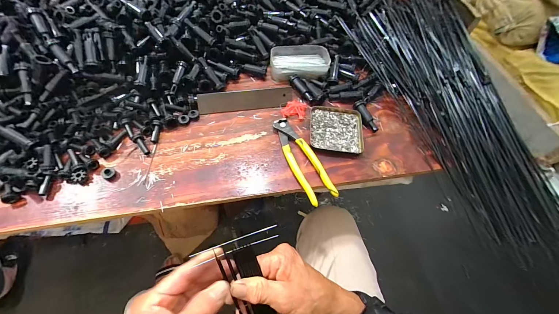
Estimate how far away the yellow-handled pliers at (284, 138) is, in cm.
43.4
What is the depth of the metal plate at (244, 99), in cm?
47.8
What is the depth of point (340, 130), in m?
0.47
